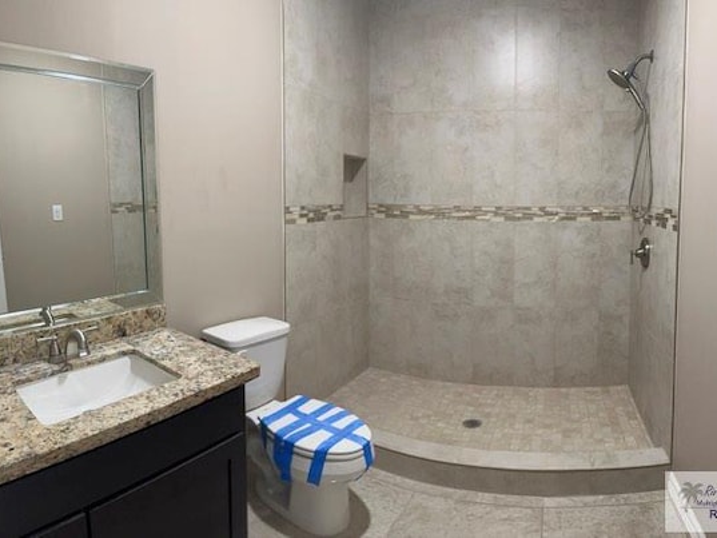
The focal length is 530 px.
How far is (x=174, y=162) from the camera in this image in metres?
2.10

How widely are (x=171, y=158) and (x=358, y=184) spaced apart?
5.42ft

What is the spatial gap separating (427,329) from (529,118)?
150 cm

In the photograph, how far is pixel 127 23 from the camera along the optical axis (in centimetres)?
190

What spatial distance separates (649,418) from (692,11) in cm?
190

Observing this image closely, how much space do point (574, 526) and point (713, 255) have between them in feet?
4.04

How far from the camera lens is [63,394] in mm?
1626

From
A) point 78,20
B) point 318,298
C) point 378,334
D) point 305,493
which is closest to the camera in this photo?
point 78,20

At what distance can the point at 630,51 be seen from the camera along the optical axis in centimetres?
304

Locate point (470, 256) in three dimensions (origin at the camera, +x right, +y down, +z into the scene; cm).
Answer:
(73, -8, 340)

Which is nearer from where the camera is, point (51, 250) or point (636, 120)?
point (51, 250)

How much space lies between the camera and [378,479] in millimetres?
2555

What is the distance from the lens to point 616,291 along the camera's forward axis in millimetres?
3223

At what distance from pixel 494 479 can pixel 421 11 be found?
9.11 ft

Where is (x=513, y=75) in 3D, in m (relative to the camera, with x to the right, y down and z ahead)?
(0.95, -1.19, 3.20)

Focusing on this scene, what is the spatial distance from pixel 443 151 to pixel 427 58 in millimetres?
599

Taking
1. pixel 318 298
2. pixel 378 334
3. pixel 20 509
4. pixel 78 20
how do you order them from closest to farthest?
pixel 20 509, pixel 78 20, pixel 318 298, pixel 378 334

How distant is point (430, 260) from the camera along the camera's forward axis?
3.49 metres

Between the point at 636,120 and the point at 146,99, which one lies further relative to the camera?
the point at 636,120

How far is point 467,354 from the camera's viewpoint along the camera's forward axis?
3.49 m

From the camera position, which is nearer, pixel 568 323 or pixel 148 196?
pixel 148 196

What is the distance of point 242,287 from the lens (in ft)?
8.05

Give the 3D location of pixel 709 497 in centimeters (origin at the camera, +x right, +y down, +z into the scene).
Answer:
(127, 82, 185)
